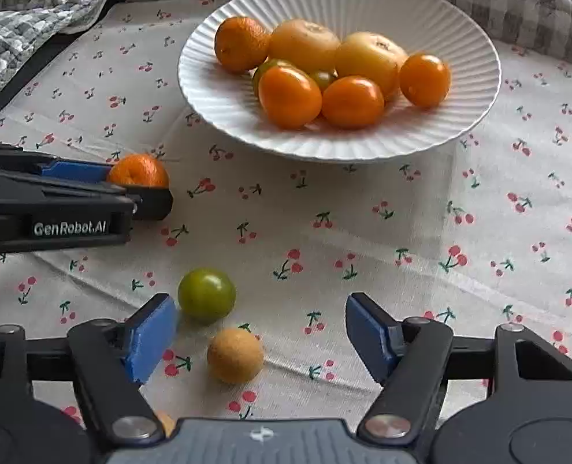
Calculate the distance from point x=229, y=83 to point x=385, y=140. Answer in meters. No need to be exact. Answer in JSON.

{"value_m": 0.11}

Calculate the distance from point x=363, y=282 to point x=529, y=98. Answer in meters. No need to be exact. Answer in JSON.

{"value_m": 0.20}

Calculate the distance from point x=126, y=388 to point x=513, y=19. Answer in meters. No need to be exact. Answer in JSON.

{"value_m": 0.38}

Which is farther from the spot the photo was taken from, point x=126, y=388 or point x=513, y=19? Answer in JSON.

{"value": "point x=513, y=19"}

Is the camera closer to point x=529, y=98 than to point x=363, y=282? Answer in JSON.

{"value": false}

